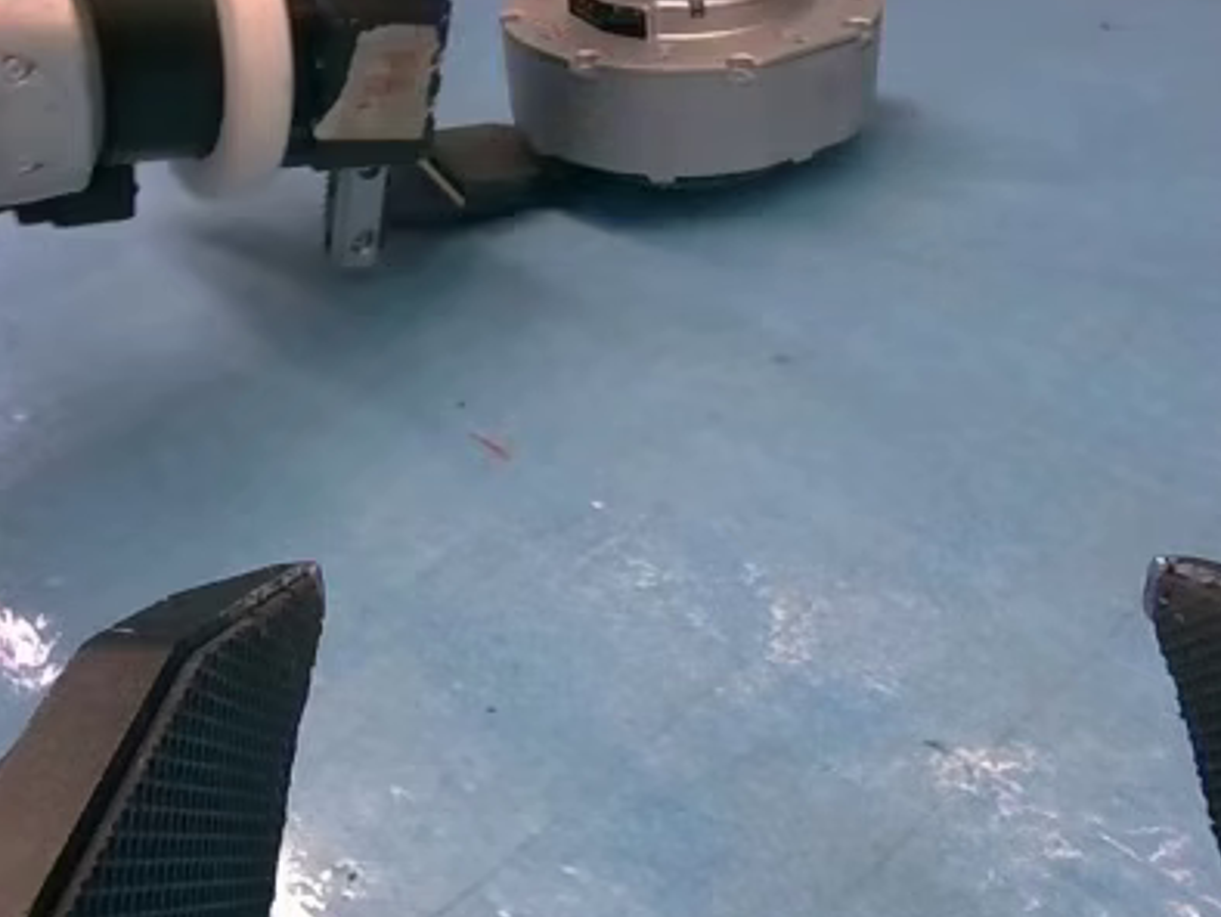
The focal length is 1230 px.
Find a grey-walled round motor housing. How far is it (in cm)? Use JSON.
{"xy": [698, 54], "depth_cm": 30.0}
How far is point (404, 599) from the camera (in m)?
0.235
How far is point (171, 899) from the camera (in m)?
0.071
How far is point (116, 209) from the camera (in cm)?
25.9
